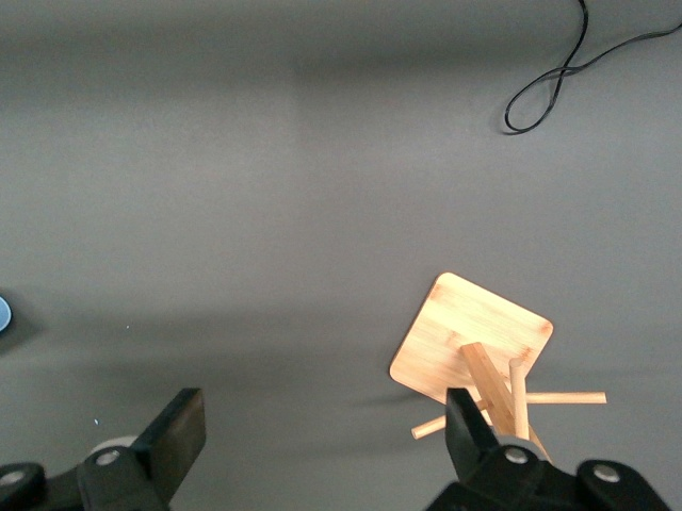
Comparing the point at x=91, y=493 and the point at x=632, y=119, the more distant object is the point at x=632, y=119.
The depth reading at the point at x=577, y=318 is 528 millimetres.
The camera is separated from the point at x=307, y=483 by 596 millimetres.
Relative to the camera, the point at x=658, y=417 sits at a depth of 538 millimetres.
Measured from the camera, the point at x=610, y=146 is 494 millimetres away.
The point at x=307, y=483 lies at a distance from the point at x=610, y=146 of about 605 millimetres.
